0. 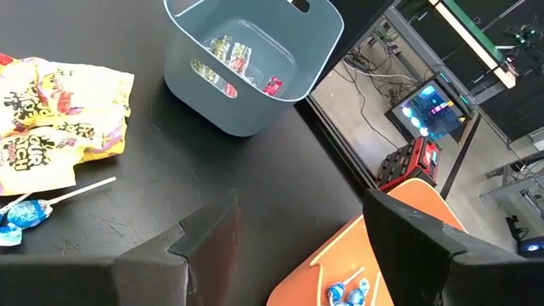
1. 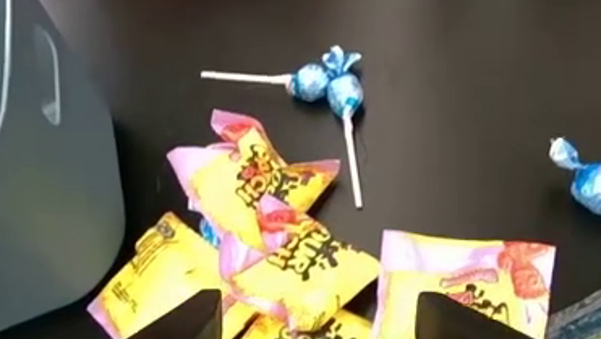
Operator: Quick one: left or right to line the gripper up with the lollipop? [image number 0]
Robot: left
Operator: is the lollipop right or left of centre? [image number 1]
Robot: right
